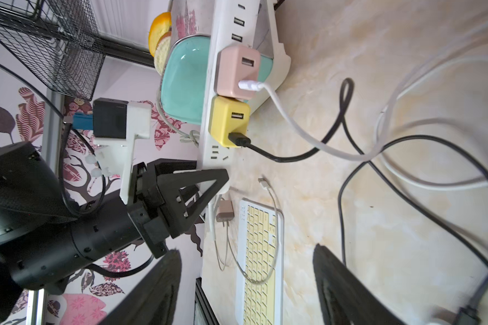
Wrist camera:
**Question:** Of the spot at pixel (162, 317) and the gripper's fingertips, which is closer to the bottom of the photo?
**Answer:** The spot at pixel (162, 317) is closer to the bottom edge than the gripper's fingertips.

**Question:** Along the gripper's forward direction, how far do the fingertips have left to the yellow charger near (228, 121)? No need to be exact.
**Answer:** 4 in along the approach axis.

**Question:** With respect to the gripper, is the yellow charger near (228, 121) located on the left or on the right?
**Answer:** Should be left.

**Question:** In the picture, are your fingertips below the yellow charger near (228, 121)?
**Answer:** Yes.

